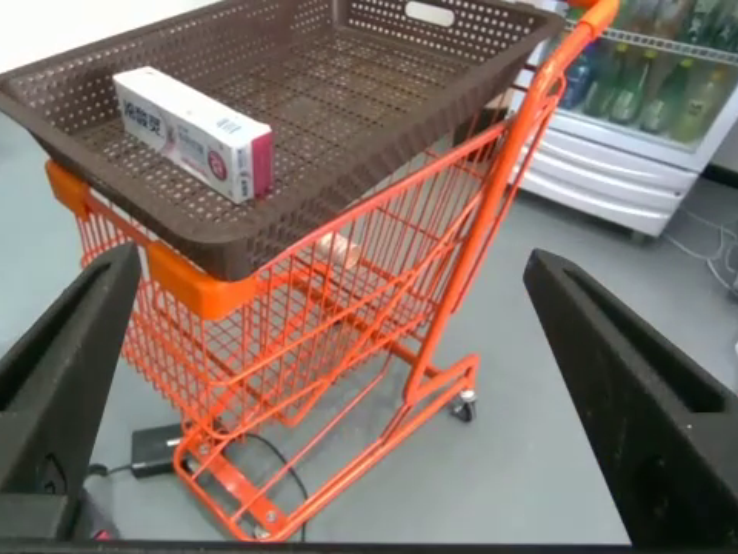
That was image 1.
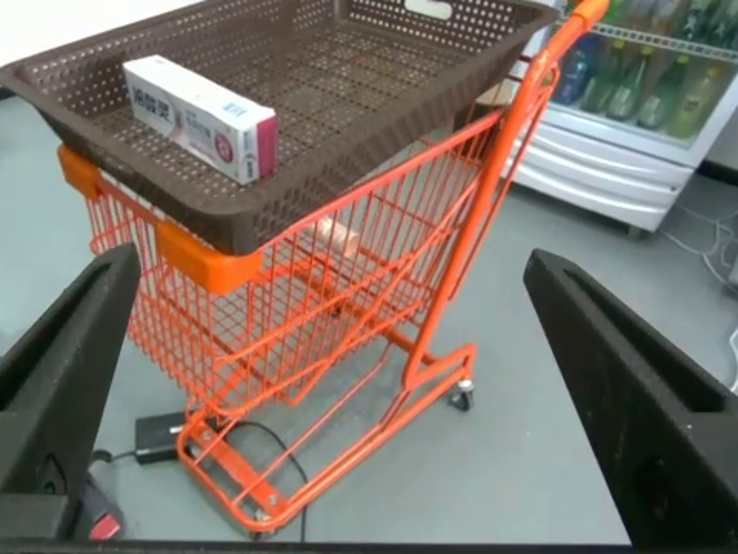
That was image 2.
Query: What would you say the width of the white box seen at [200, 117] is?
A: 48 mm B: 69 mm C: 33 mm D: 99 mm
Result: B: 69 mm
